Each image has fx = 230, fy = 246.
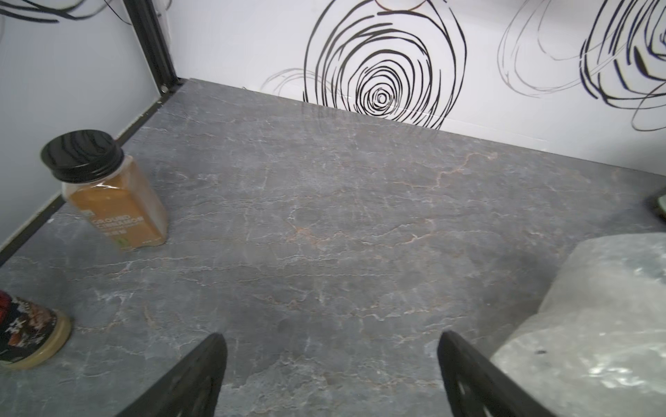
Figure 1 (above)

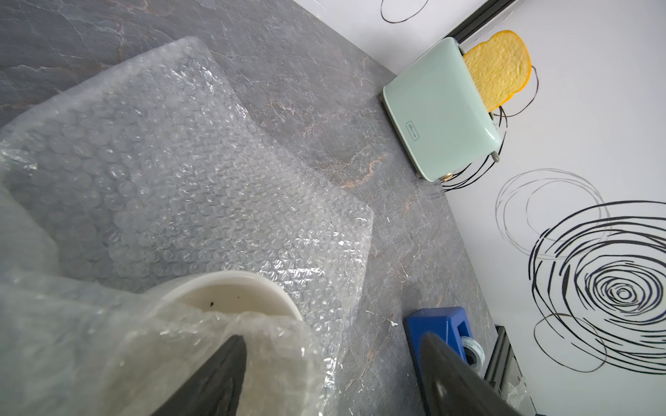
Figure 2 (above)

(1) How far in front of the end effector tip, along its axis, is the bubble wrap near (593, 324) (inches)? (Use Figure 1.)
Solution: 2.3 in
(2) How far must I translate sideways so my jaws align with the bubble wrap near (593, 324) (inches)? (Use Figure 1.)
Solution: right by 7.9 in
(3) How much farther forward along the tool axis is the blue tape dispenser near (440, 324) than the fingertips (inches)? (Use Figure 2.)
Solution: 5.9 in
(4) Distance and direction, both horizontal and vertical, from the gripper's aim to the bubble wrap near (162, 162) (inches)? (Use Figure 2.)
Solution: left by 5.0 in and up by 1.5 in
